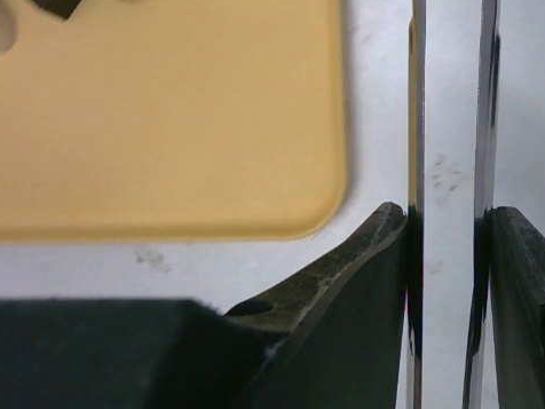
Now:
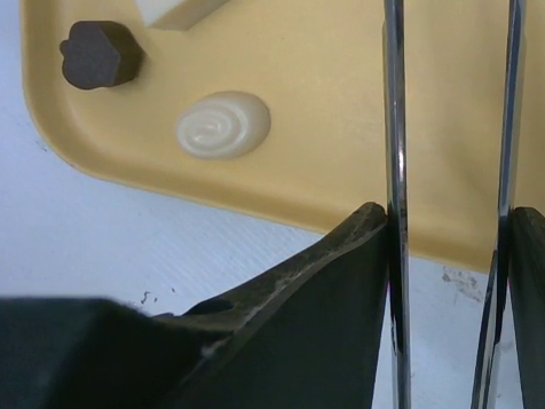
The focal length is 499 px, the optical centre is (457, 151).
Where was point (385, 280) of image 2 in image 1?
on the gripper
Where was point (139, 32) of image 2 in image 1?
out of view
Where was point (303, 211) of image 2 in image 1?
[17, 234]
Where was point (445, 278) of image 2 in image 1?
[139, 261]
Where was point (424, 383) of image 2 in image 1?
hidden
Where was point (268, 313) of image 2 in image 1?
on the gripper
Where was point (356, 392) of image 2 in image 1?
on the gripper
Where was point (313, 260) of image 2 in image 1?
on the gripper
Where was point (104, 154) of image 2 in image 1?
out of view
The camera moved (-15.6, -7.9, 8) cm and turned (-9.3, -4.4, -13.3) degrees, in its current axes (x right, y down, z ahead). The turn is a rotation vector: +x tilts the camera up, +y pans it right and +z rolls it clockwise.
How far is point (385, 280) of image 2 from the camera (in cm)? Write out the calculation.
Match in image 1: it moves with the camera, so can't triangulate
Estimated depth ≈ 13.4 cm
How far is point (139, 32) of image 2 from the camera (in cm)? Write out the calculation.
Match in image 1: out of view, so can't triangulate
Estimated depth ≈ 20.0 cm
